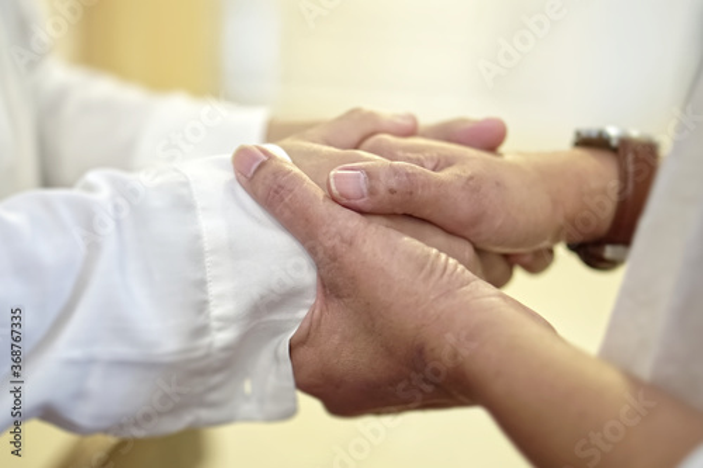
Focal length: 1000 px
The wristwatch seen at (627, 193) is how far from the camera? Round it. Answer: 46 cm
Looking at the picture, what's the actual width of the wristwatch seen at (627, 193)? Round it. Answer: 4 cm
